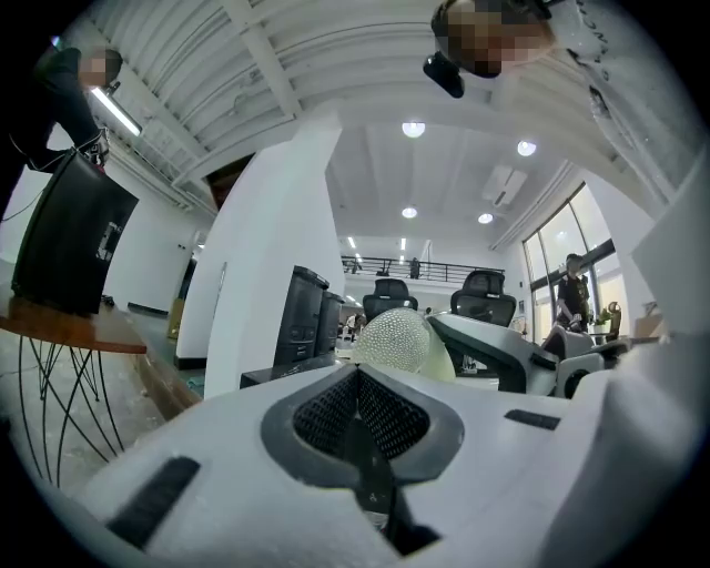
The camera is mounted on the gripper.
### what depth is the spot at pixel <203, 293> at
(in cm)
Roughly 114.2cm from the viewpoint.

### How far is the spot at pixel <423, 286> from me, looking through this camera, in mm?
It's roughly 6686mm from the lens.

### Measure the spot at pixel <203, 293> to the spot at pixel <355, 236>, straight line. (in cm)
They're about 685.4cm apart.

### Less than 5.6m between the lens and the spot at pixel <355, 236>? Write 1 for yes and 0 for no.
0

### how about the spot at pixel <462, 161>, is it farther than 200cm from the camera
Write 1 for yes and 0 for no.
1

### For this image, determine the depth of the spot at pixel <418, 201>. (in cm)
Looks like 534.8cm.

